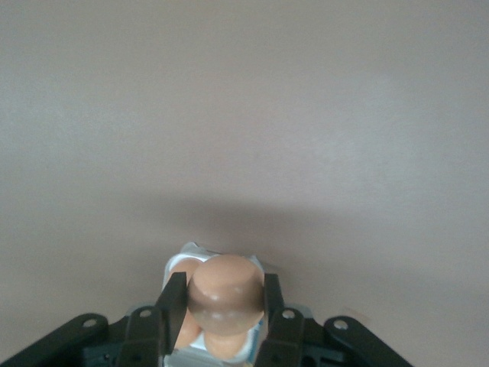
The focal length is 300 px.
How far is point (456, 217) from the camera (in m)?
0.287
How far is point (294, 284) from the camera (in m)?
0.316
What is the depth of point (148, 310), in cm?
11.9
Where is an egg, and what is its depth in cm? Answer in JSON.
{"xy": [225, 288], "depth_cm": 14.5}
